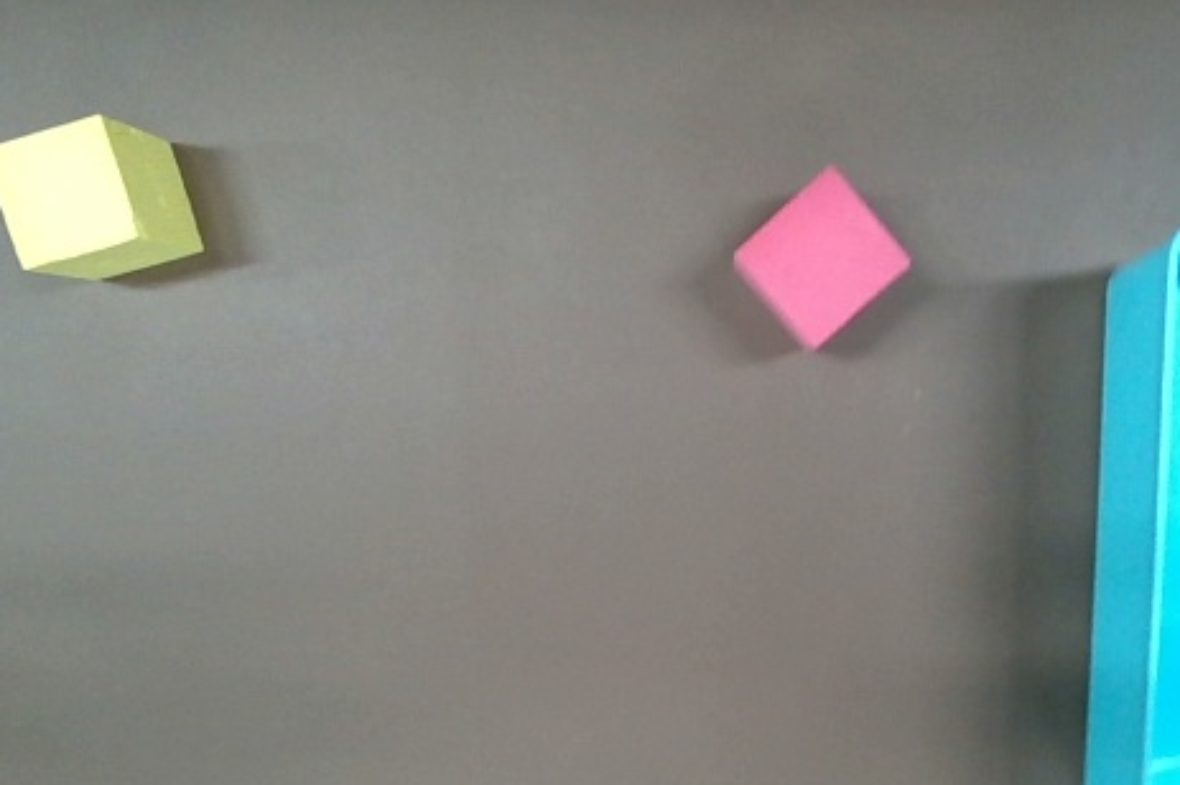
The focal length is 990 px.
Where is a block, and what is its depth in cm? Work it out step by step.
Position in the image: (93, 192)
Endpoints: (7, 226), (180, 173)
Span in pixels = √((180 - 7)² + (226 - 173)²) = 181 px
Actual span ≈ 8.5 cm
Distance = focal length · actual span / span in pixels = 990 · 8.5 / 181 = 46.5 cm
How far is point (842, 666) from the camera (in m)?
0.549
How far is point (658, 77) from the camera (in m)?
0.508
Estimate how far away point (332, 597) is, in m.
0.560
